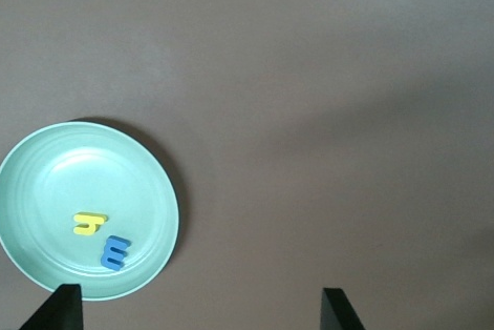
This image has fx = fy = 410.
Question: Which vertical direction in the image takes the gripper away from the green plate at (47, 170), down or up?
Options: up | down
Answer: down

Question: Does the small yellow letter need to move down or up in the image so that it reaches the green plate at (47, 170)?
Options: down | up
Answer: up

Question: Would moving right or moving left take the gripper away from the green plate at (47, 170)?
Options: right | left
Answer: right

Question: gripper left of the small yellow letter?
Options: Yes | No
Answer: No

